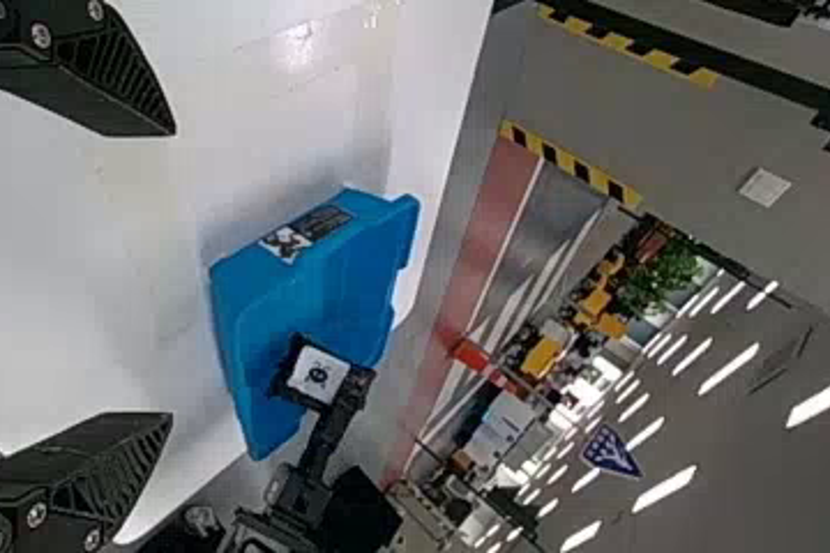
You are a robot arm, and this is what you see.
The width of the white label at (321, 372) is 2.0 inches.
